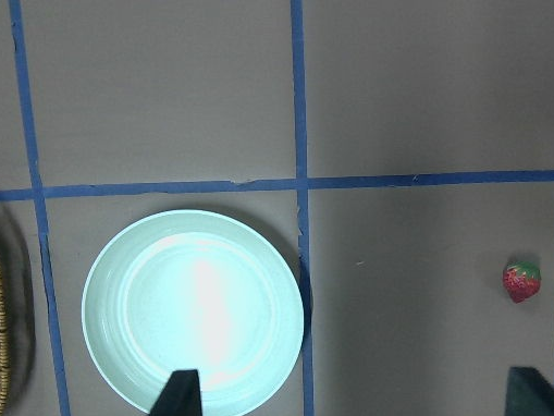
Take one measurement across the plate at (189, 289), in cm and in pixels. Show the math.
Physical span ≈ 19.8 cm
Opposite edges: (83, 294), (302, 334)
Apparent span = √((302 - 83)² + (334 - 294)²) = 223 px
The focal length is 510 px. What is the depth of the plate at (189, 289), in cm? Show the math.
Depth = focal length · physical span / apparent span = 510 · 19.8 / 223 = 45.3 cm
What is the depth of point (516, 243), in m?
0.455
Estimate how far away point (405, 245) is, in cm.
45.7
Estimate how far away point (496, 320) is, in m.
0.471
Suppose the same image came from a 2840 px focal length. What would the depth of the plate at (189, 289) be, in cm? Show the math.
Depth = focal length · physical span / apparent span = 2840 · 19.8 / 223 = 252.2 cm
